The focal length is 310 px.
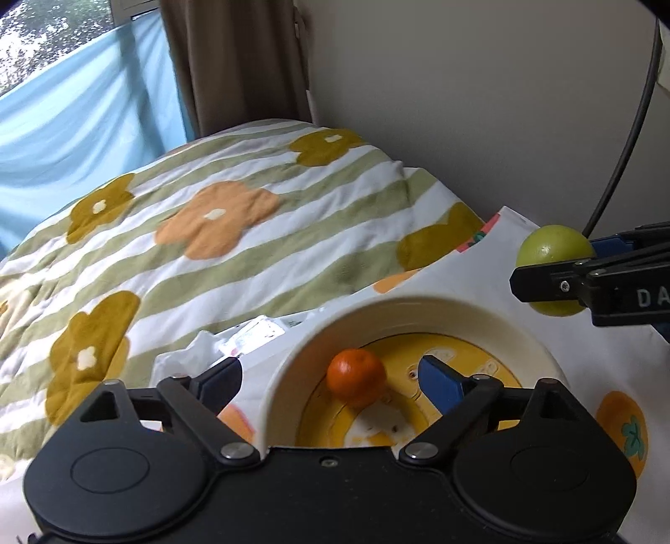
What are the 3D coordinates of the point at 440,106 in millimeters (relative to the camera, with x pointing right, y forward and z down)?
(301, 709, -501)

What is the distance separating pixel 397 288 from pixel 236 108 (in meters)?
1.174

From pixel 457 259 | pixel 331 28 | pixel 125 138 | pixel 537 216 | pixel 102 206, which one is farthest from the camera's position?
pixel 125 138

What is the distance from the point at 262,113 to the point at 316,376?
4.176ft

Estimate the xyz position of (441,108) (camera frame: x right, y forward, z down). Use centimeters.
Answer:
(30.3, 71.0, -49.6)

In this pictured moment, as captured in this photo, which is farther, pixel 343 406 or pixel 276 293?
pixel 276 293

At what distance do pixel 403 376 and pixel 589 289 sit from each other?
13.8 cm

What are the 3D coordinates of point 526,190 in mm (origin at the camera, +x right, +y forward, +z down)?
(489, 636, -249)

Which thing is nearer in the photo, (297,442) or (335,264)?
(297,442)

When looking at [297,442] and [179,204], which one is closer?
[297,442]

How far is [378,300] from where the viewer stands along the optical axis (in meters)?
0.210

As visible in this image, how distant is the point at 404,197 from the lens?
2.071ft

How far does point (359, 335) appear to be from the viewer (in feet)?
0.690

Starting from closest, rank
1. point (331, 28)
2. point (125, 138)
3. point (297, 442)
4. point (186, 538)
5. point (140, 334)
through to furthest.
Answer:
point (186, 538) < point (297, 442) < point (140, 334) < point (331, 28) < point (125, 138)

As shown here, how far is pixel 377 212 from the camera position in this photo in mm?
610

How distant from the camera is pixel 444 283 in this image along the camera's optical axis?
0.864ft

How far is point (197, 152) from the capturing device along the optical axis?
853 millimetres

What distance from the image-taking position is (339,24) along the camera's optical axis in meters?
0.769

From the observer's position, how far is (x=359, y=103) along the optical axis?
95.4cm

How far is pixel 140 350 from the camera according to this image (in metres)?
0.418

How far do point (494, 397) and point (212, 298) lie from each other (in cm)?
48.4

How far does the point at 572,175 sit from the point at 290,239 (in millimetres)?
640

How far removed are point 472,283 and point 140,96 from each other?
1.368m
